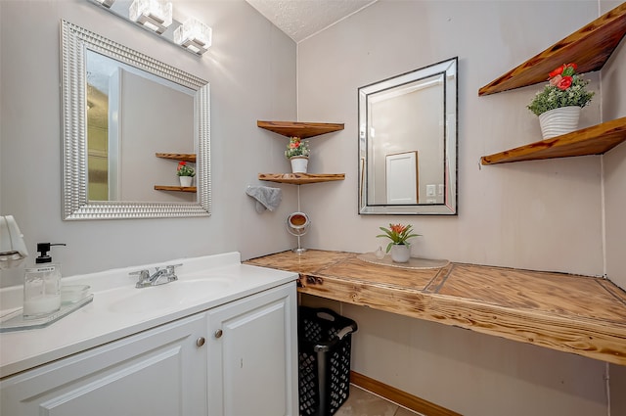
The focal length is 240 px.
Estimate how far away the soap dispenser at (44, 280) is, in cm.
79.9
